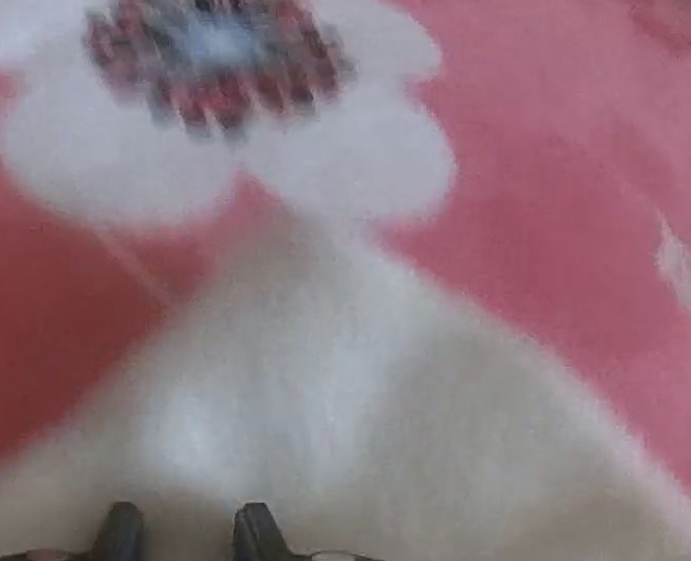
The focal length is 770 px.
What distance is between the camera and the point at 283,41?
0.375 m

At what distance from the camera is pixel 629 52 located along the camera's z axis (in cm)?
50.2

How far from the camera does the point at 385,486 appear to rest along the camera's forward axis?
140mm

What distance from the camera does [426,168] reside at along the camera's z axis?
0.332m

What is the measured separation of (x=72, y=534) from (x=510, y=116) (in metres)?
0.320

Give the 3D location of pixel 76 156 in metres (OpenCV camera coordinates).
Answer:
(-0.099, -0.048, 0.280)

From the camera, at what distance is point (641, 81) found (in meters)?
0.470

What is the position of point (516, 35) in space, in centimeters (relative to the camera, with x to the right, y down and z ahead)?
(10.9, -14.9, 45.8)

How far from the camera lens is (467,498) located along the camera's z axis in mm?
141

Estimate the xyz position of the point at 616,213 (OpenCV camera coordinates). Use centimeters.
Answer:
(12.7, -3.2, 35.0)

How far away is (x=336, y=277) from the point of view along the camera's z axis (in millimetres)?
169

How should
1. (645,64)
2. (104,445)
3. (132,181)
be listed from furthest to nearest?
(645,64), (132,181), (104,445)

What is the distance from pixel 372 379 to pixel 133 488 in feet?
0.167

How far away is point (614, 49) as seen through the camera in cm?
49.8

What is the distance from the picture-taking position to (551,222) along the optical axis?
0.329 metres

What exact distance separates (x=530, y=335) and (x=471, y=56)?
20.1cm

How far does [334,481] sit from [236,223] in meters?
0.155

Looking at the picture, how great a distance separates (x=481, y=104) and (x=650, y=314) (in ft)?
0.455

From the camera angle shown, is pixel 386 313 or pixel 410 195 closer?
pixel 386 313

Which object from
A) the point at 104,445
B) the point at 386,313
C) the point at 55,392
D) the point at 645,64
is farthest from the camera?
the point at 645,64

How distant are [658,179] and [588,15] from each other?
7.98 inches

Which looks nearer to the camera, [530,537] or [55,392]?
[530,537]
